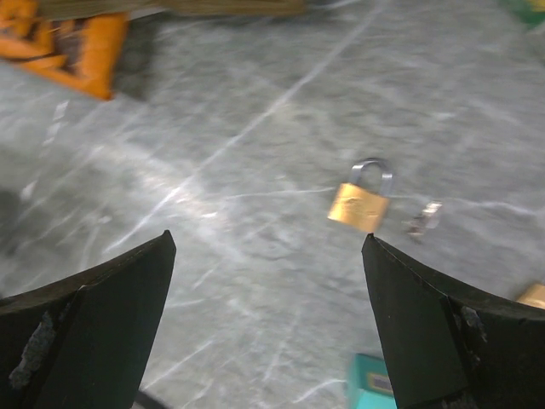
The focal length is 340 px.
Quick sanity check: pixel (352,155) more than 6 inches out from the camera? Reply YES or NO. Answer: YES
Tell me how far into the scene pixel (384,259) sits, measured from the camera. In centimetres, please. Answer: 11.9 centimetres or so.
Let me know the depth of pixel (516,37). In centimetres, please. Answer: I'd estimate 24.4 centimetres.
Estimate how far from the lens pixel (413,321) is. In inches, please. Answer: Pixel (413,321) sits about 3.7 inches away.
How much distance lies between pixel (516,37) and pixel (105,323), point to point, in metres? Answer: Somewhere around 0.311 metres.
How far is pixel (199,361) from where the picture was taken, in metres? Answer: 0.314 metres from the camera.
